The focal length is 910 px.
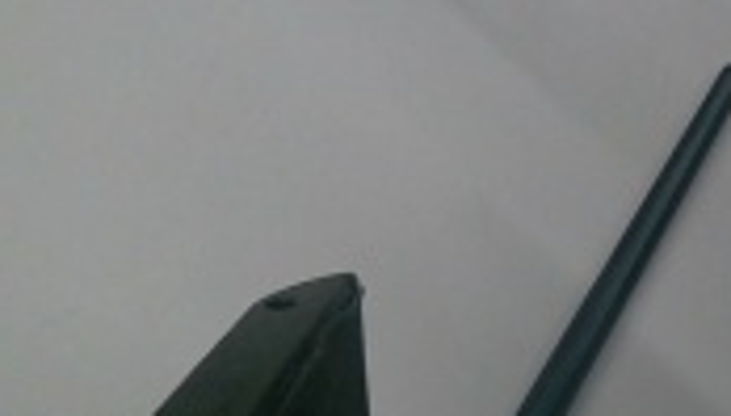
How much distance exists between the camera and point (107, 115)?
0.196m

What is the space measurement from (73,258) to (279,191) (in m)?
0.041

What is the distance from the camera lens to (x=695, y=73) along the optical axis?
17.0 cm

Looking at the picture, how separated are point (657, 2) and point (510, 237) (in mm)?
56

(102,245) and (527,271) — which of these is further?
(102,245)

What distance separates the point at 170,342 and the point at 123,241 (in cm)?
2.2

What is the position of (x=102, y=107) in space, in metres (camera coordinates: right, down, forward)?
(-0.050, -0.019, 0.197)

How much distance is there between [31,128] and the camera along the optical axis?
0.654ft

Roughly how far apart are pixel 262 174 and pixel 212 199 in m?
0.011

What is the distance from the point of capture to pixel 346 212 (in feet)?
0.588

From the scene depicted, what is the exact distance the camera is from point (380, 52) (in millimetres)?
187

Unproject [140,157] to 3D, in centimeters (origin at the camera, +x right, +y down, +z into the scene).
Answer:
(-4.2, -0.9, 19.2)

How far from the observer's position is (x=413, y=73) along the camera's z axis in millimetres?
184

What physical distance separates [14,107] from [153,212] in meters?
0.037

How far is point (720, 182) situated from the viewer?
0.163 m

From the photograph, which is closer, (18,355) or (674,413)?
(674,413)

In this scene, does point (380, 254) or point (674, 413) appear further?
point (380, 254)

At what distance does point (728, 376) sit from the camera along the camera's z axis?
0.153m

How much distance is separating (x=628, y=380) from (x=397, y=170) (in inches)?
2.34

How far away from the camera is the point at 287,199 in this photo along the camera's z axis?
0.599ft

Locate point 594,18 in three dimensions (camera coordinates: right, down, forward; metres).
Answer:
(0.045, -0.037, 0.178)
